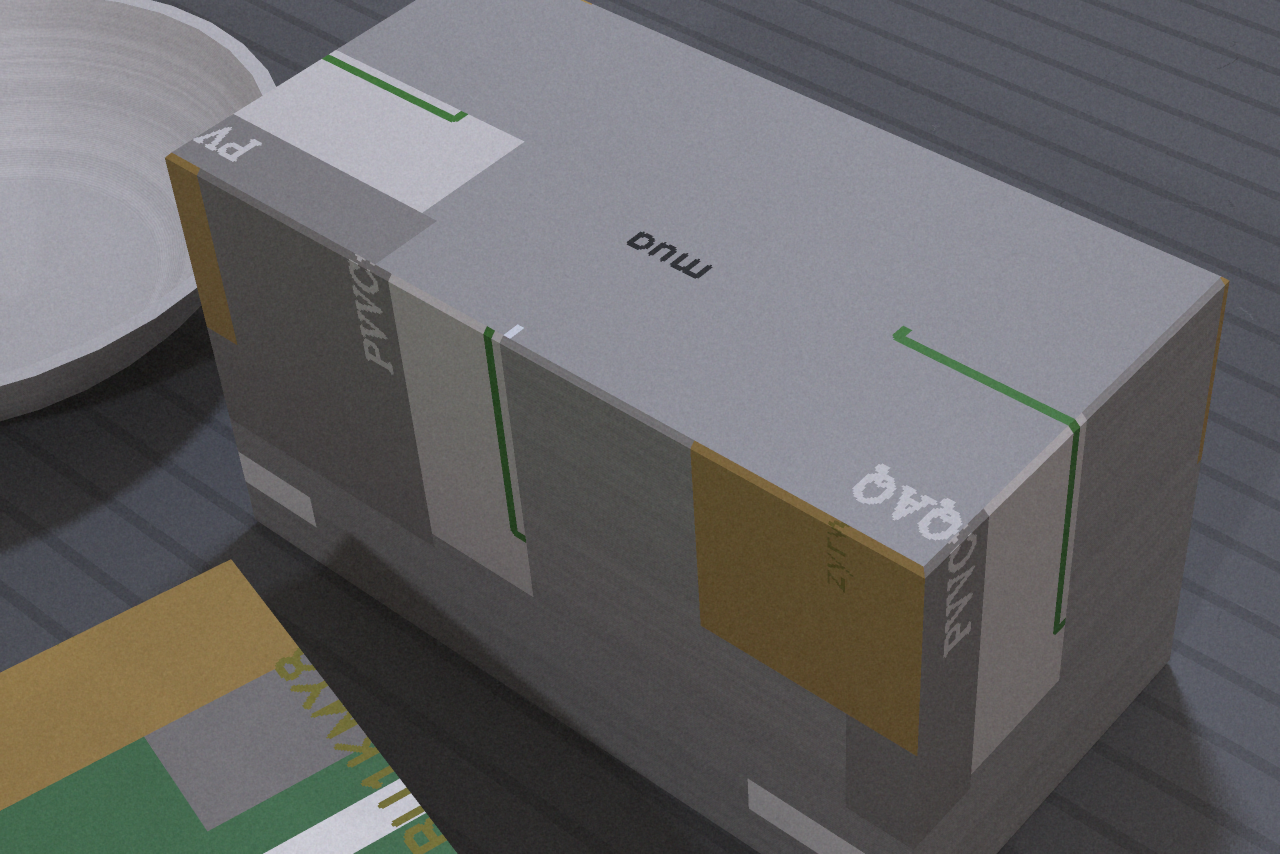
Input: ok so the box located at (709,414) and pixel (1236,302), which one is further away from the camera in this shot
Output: Of the box located at (709,414) and pixel (1236,302), the one sitting further away is pixel (1236,302).
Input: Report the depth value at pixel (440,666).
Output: Seen from the camera, pixel (440,666) lies at a depth of 13.4 inches.
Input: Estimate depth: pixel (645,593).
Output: Pixel (645,593) has a depth from the camera of 11.5 inches.
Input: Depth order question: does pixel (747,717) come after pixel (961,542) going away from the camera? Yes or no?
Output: yes
